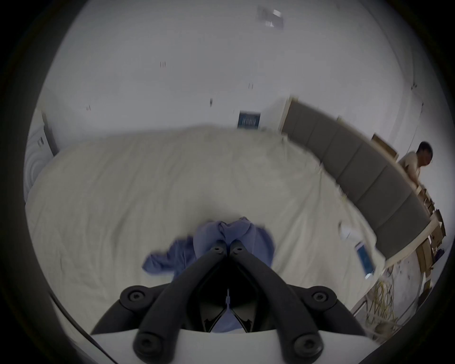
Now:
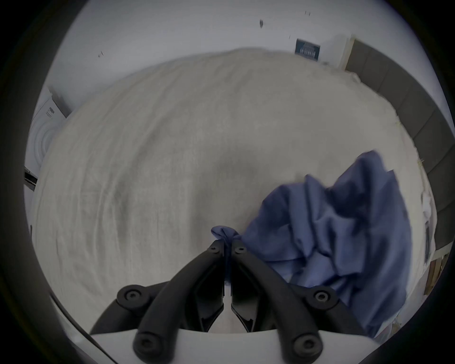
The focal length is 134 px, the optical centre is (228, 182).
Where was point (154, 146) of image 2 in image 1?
[135, 218]
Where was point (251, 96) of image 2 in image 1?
[182, 189]
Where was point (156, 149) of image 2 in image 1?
[136, 220]
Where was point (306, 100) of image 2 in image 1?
[215, 186]
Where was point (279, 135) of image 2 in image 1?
[189, 215]
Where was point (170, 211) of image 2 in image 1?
[143, 247]
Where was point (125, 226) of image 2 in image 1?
[124, 252]
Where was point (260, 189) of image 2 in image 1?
[176, 240]
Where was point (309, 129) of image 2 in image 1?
[207, 209]
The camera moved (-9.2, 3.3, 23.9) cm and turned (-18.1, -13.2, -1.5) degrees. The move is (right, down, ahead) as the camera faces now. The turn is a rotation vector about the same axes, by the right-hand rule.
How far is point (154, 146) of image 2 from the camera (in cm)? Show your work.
In image 1: (135, 218)
Lens distortion: too large to triangulate
Estimated depth ≈ 16.5 cm
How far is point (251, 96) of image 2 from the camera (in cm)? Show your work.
In image 1: (182, 189)
Lens distortion: too large to triangulate
Estimated depth ≈ 20.8 cm
